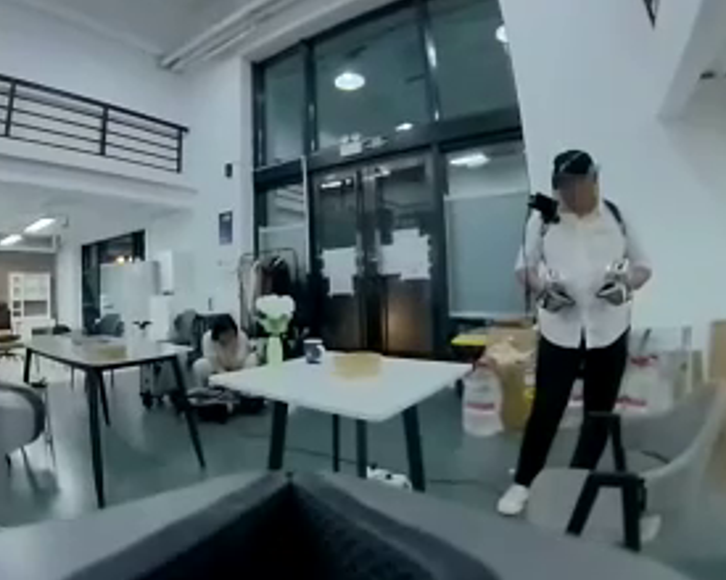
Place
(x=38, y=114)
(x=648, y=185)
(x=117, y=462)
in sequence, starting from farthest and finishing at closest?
1. (x=38, y=114)
2. (x=648, y=185)
3. (x=117, y=462)

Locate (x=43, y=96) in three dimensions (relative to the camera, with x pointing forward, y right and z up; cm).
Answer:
(358.1, -381.3, 238.1)

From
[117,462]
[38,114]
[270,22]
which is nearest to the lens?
[117,462]

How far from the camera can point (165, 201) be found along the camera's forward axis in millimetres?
4888

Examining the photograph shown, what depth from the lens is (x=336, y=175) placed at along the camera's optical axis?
15.163 ft

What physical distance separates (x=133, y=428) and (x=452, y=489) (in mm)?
2305

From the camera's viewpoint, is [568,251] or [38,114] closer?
[568,251]

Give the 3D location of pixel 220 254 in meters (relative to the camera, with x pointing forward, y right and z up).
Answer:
(5.042, -1.885, 0.470)

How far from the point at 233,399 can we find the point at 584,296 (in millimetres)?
2563

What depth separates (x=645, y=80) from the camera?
285.2 cm

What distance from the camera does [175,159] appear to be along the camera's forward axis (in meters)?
5.22

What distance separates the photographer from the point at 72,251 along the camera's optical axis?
17.974 feet

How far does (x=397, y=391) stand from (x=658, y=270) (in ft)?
9.41

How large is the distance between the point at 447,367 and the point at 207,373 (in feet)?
7.82

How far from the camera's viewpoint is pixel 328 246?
4.69 m

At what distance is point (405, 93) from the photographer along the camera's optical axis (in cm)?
425.5

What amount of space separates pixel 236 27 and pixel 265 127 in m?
1.43

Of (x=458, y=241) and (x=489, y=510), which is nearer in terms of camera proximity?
(x=489, y=510)

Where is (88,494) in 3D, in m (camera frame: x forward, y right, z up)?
(1.671, -1.403, -1.110)

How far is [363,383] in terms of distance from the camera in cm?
127.9

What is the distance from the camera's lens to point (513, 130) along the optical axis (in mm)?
3650

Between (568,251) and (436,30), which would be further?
(436,30)

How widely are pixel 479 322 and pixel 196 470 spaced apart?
9.420ft
